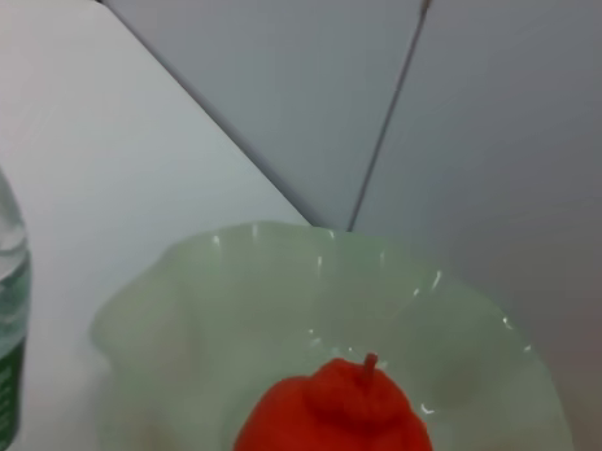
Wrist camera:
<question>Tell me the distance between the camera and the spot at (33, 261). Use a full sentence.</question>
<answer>Looking through the camera, the spot at (33, 261) is about 44.8 cm away.</answer>
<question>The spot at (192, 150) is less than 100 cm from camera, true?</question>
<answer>Yes.</answer>
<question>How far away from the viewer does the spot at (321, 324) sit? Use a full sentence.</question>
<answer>Along the camera's viewing axis, the spot at (321, 324) is 43.3 cm out.</answer>
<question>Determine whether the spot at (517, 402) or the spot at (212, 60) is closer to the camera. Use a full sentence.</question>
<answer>Of the spot at (517, 402) and the spot at (212, 60), the lower depth value goes to the spot at (517, 402).</answer>
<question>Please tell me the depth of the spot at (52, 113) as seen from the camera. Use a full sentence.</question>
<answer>In camera coordinates, the spot at (52, 113) has a depth of 58.1 cm.</answer>
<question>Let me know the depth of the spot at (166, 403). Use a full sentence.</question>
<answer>Seen from the camera, the spot at (166, 403) lies at a depth of 35.3 cm.</answer>
